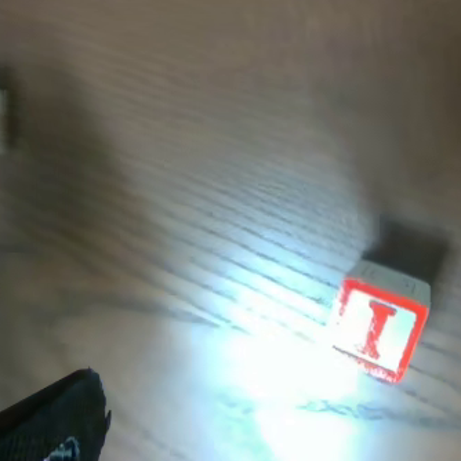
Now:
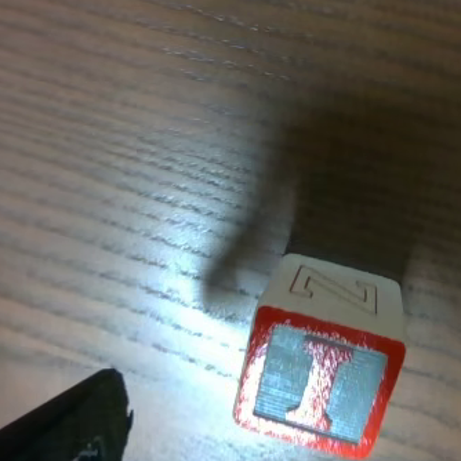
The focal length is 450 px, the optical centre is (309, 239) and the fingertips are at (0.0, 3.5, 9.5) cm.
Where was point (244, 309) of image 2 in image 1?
[331, 296]
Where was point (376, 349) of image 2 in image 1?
[409, 310]
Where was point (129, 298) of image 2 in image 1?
[252, 281]
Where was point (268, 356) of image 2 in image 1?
[348, 311]
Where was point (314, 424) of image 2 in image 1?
[369, 356]
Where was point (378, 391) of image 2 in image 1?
[409, 337]
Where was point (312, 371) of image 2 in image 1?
[372, 322]
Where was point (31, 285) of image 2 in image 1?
[190, 266]
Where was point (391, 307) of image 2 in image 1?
[422, 291]
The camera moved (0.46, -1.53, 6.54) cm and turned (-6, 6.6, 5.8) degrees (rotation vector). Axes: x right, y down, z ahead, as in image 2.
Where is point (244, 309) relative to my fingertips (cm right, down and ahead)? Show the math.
Same point in image 1: (331, 296)
Lens distortion: small
With the camera's turn undone = (331, 296) rotated by (6, -6.6, -5.8) degrees = (282, 249)
Shift in y = 249 - 309 = -60 px
Pixels from centre = 249 - 239 = 10 px
Depth = (focal length · move down - pixels from centre · move ahead) / shift = (450 · (-1.53) - 10 · 6.54) / (-60) = (-688.5 - 65.4) / (-60) = -753.9 / (-60) = 12.6 cm
Right of the camera = (x - centre x) · depth / focal length = (244 - 309) · 12.6 / 450 = -1.8 cm
Down from the camera = (y - centre y) · depth / focal length = (309 - 239) · 12.6 / 450 = 2.0 cm
Offset = (right, down, depth) - fingertips = (-1.8, 2.0, 12.6) - (0.0, 3.5, 9.5) = (-1.8, -1.5, 3.1) cm
Would the fingertips close on that exact spot? no
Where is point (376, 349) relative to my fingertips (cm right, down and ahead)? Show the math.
Same point in image 1: (409, 310)
Lens distortion: small
With the camera's turn undone = (409, 310) rotated by (6, -6.6, -5.8) degrees = (359, 254)
Shift in y = 254 - 349 = -95 px
Pixels from centre = 254 - 239 = 15 px
Depth = (focal length · move down - pixels from centre · move ahead) / shift = (450 · (-1.53) - 15 · 6.54) / (-95) = (-688.5 - 98.1) / (-95) = -786.6 / (-95) = 8.3 cm
Right of the camera = (x - centre x) · depth / focal length = (376 - 309) · 8.3 / 450 = 1.2 cm
Down from the camera = (y - centre y) · depth / focal length = (349 - 239) · 8.3 / 450 = 2.0 cm
Offset = (right, down, depth) - fingertips = (1.2, 2.0, 8.3) - (0.0, 3.5, 9.5) = (1.2, -1.5, -1.2) cm
Would the fingertips close on that exact spot? no
